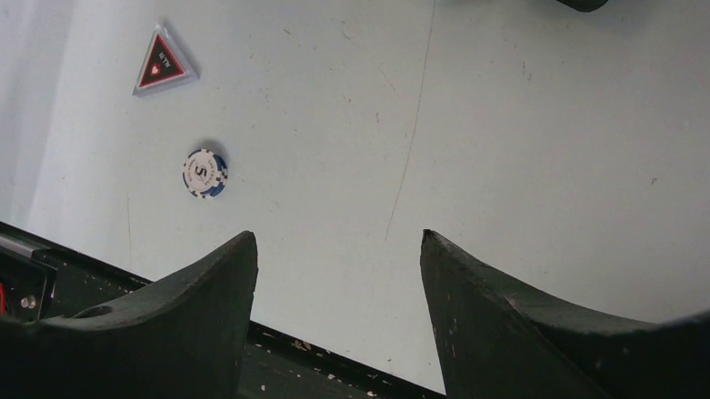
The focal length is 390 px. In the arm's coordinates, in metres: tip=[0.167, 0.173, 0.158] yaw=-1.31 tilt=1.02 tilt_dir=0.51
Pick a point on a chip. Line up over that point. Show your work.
Chip: pixel (204, 165)
Spot straight below the gripper: (413, 233)
Offset right in the image ~ -0.178 m
Offset up in the image ~ 0.059 m
Image right, in the arm's axes = (cos(yaw), sin(yaw)) = (cos(-1.31), sin(-1.31)) = (0.258, -0.966)
Image up, in the arm's axes = (-sin(yaw), cos(yaw)) = (0.966, 0.258)
Move = offset right * image right + offset up * image up = -0.178 * (0.258, -0.966) + 0.059 * (0.966, 0.258) = (0.011, 0.187) m
New position = tip + move = (0.167, 0.173) + (0.011, 0.187) = (0.178, 0.360) m
Distance to move = sqrt(0.011**2 + 0.187**2) = 0.187 m
Lined up to begin with (within 0.02 m)? 0.187 >= 0.02, so no
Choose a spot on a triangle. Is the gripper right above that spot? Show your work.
Triangle: pixel (168, 72)
Spot straight below the gripper: (413, 233)
Offset right in the image ~ -0.218 m
Offset up in the image ~ 0.148 m
Image right, in the arm's axes = (cos(yaw), sin(yaw)) = (cos(-1.31), sin(-1.31)) = (0.258, -0.966)
Image up, in the arm's axes = (-sin(yaw), cos(yaw)) = (0.966, 0.258)
Move = offset right * image right + offset up * image up = -0.218 * (0.258, -0.966) + 0.148 * (0.966, 0.258) = (0.087, 0.249) m
New position = tip + move = (0.167, 0.173) + (0.087, 0.249) = (0.254, 0.422) m
Distance to move = sqrt(0.087**2 + 0.249**2) = 0.264 m
Lined up (within 0.02 m)? 0.264 >= 0.02, so no
